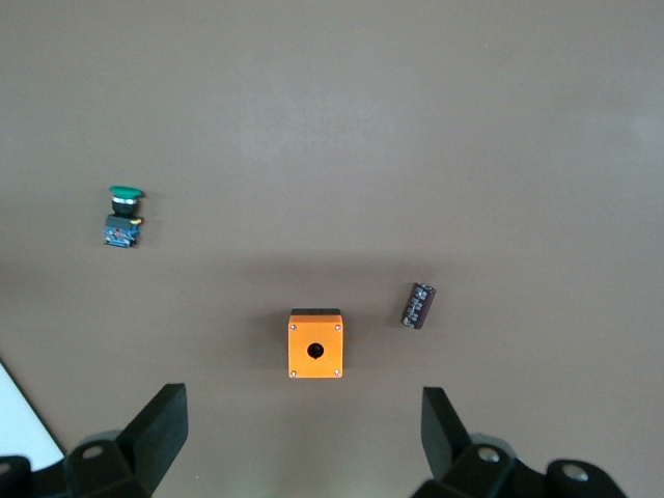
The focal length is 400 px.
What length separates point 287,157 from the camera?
551 millimetres

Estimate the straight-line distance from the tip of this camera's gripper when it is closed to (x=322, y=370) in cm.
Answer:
38.9

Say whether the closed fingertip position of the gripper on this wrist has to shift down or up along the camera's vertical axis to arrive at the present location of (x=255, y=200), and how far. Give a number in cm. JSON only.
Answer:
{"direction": "up", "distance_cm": 12.9}

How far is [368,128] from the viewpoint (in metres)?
0.549

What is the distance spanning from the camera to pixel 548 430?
63.7 cm

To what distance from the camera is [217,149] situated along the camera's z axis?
54.6 cm

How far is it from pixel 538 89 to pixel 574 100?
5.3 centimetres

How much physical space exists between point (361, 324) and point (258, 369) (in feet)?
0.554

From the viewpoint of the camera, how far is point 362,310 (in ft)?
1.942

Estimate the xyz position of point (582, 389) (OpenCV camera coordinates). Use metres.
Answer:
(0.391, 0.219, 0.627)

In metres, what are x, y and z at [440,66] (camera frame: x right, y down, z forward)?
(0.143, -0.248, 0.539)

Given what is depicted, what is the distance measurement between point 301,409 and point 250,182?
350 mm

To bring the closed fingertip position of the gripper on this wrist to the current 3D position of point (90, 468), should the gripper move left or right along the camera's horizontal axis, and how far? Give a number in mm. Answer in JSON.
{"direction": "left", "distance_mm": 51}

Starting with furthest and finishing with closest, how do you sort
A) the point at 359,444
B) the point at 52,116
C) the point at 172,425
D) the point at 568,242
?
the point at 359,444, the point at 568,242, the point at 52,116, the point at 172,425

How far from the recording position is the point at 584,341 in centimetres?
61.4

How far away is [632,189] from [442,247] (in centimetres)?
28.9

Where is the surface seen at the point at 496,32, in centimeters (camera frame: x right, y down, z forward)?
(21.7, -29.3, 53.4)

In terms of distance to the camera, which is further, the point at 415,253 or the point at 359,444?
the point at 359,444

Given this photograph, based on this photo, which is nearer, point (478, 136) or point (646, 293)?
point (478, 136)

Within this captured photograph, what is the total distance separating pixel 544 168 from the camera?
1.860 feet

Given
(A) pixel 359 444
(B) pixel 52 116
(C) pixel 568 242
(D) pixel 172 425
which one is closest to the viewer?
(D) pixel 172 425

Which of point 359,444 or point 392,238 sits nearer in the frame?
point 392,238

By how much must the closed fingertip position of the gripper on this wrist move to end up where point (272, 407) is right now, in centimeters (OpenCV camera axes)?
(-8.4, 18.0, 44.8)

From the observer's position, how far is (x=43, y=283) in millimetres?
567

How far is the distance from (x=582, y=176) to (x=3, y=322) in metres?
0.859

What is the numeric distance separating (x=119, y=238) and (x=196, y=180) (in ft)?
0.418

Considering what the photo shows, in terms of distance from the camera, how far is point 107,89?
52.7 cm
